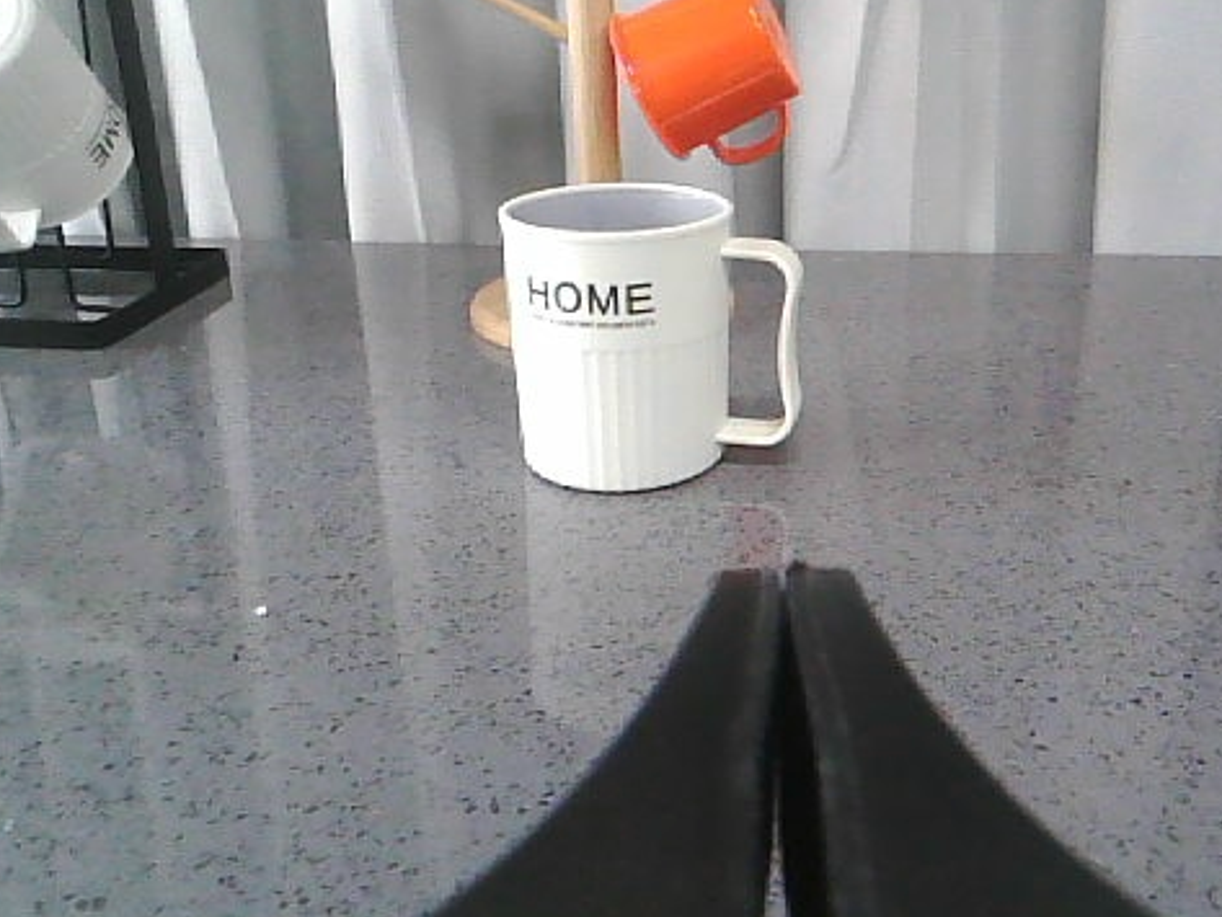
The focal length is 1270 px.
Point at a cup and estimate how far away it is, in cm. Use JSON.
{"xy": [616, 280], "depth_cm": 42.0}
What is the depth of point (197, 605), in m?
0.384
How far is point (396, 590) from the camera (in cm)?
39.2
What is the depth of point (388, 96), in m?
0.762
